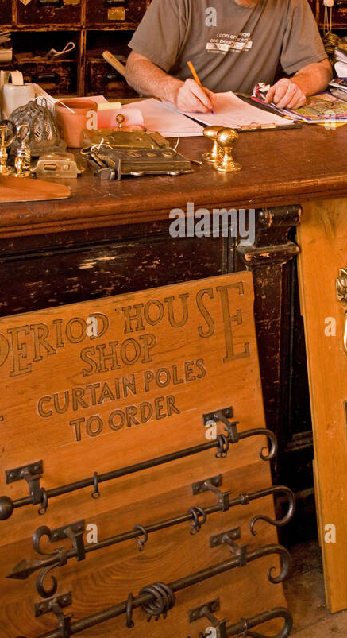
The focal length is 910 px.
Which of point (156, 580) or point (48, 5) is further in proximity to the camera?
point (48, 5)

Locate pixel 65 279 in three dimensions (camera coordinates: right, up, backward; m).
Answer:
(-0.20, 0.07, -1.66)

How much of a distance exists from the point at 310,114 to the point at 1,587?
4.66 feet

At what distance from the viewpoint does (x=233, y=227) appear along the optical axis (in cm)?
180

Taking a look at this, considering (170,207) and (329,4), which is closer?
(170,207)

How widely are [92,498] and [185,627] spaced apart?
0.33m

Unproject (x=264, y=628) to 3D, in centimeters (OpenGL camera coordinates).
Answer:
(18, -62, -186)

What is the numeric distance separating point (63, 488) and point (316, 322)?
65 centimetres

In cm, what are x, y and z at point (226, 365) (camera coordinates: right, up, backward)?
(10, -9, -177)

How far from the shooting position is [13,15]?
13.3ft

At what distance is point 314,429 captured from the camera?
6.24ft

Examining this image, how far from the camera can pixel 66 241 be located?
1.62 metres

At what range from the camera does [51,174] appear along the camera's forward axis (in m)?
1.67

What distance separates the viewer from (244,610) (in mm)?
1808

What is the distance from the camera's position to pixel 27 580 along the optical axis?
1573 millimetres

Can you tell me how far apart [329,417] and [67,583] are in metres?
0.64

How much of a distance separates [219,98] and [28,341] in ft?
3.94

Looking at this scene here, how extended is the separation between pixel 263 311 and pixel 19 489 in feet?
2.11

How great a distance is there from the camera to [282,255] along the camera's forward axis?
1.86m

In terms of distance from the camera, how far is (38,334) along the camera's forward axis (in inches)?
61.7

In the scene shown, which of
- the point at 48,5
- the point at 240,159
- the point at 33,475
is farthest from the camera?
the point at 48,5

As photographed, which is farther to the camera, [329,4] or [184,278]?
[329,4]

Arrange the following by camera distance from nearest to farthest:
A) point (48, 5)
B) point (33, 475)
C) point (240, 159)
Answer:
1. point (33, 475)
2. point (240, 159)
3. point (48, 5)
